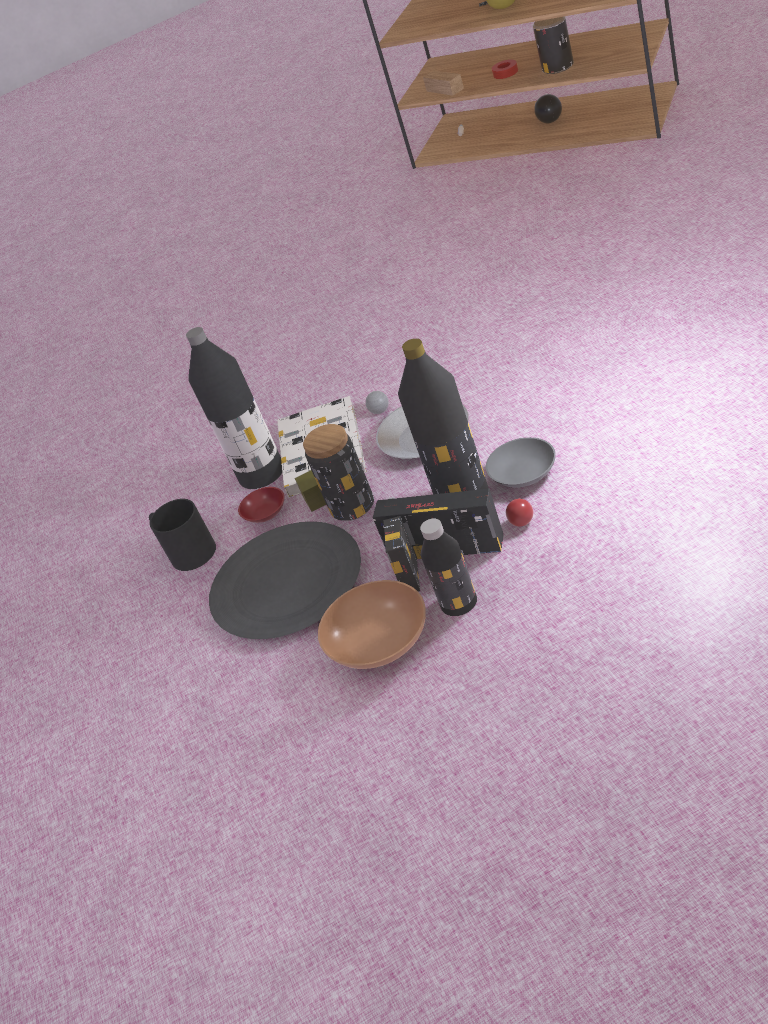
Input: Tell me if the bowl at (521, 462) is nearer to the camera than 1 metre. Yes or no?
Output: No
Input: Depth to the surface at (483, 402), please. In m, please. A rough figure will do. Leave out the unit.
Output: 2.0
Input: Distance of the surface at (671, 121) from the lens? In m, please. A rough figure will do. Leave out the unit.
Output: 2.6
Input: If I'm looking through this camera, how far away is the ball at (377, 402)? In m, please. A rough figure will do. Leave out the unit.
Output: 2.1
